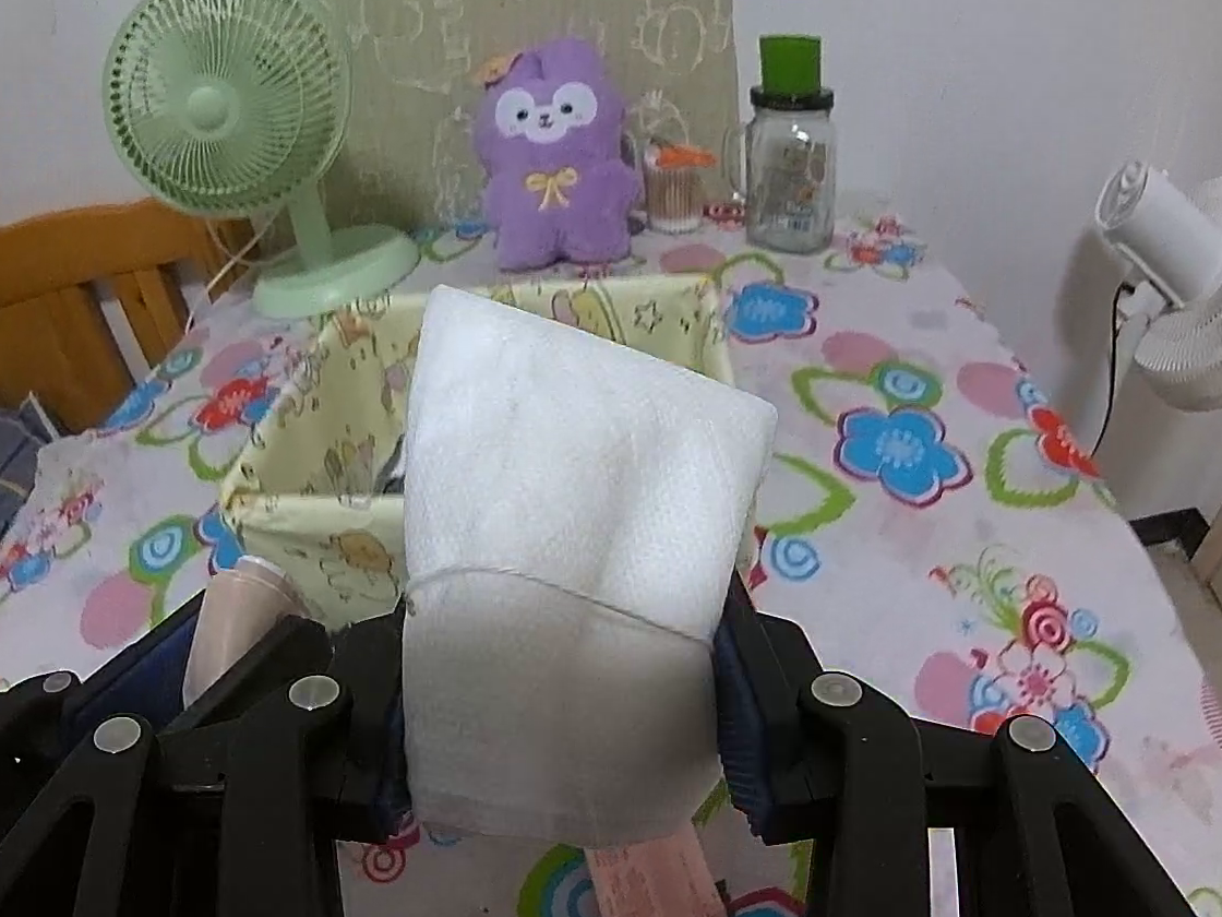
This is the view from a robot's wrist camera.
If the two objects were actually the same size, which would look smaller in the image, the purple plush bunny seen at column 563, row 189 or the pink paper slip seen at column 660, row 898?
Answer: The purple plush bunny
If this photo were printed on thin paper and viewed from the front, which side would the pale yellow cartoon-print fabric basket seen at column 326, row 440 be on, right or left?
Answer: Left
If the purple plush bunny seen at column 563, row 189 were put where the pink paper slip seen at column 660, row 898 is and the pink paper slip seen at column 660, row 898 where the purple plush bunny seen at column 563, row 189 is, would the pink paper slip seen at column 660, row 898 be moving toward the camera?
Answer: No
Rotate the picture 90 degrees anticlockwise: which edge, top or bottom, is the pale yellow cartoon-print fabric basket seen at column 326, row 440 now closer to?
Answer: Bottom
